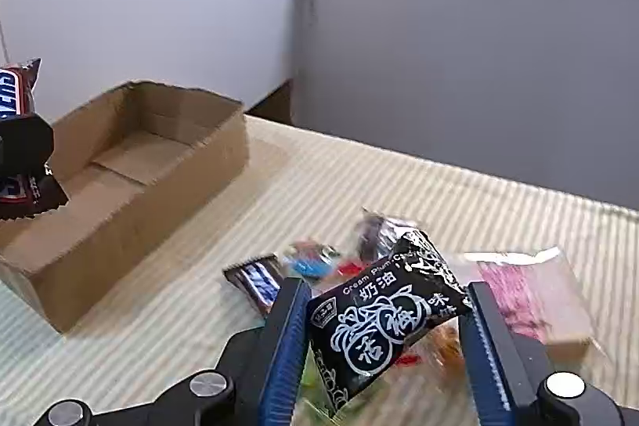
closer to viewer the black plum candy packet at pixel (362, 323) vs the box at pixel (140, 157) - The black plum candy packet.
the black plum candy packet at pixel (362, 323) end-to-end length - 0.039 metres.
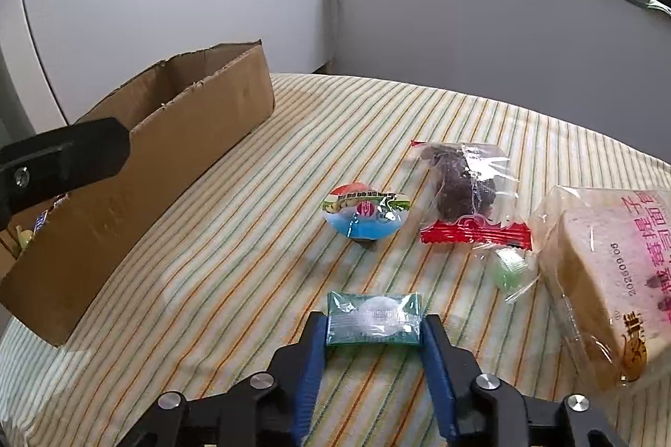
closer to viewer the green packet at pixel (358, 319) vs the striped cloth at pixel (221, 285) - The green packet.
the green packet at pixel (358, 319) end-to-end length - 0.034 metres.
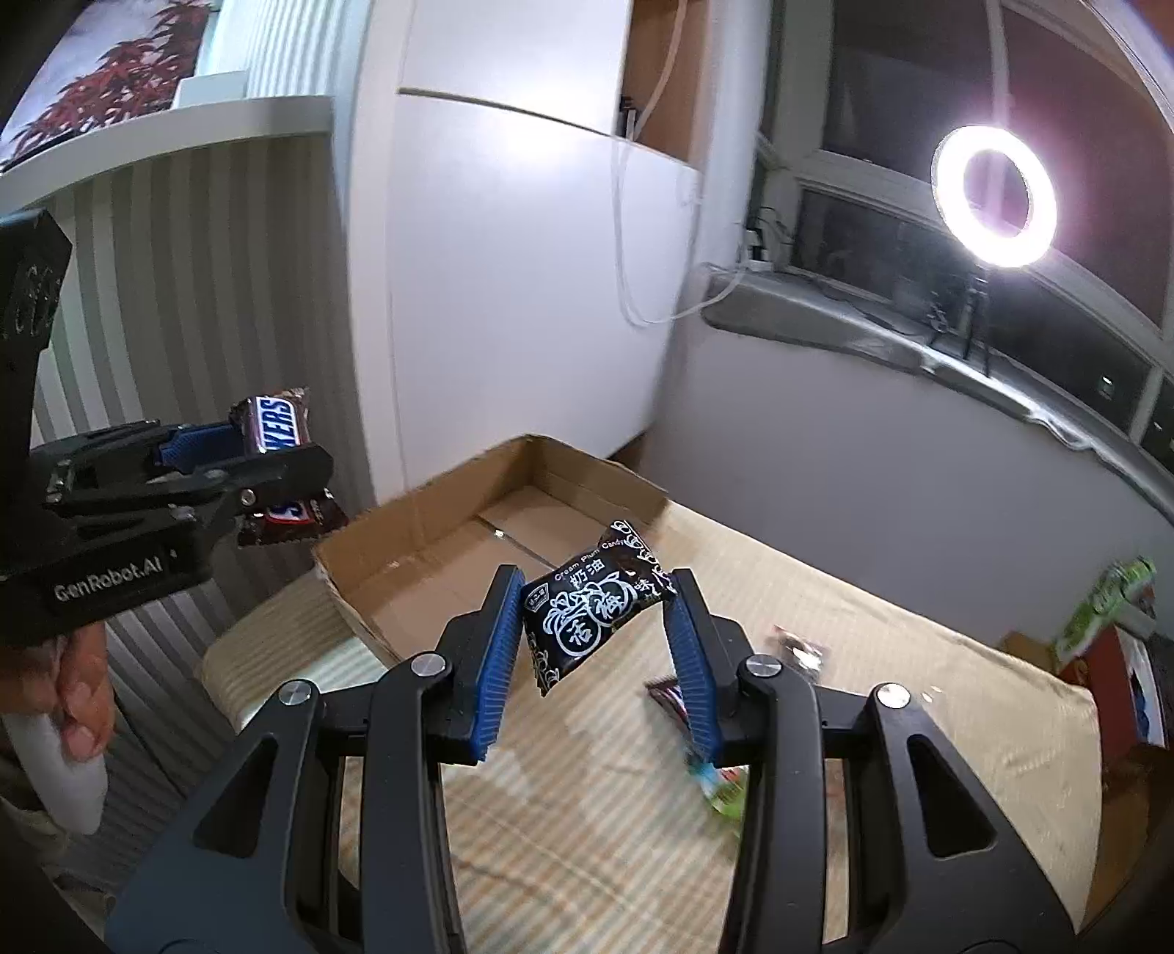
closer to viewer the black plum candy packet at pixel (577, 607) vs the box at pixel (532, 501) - The black plum candy packet.
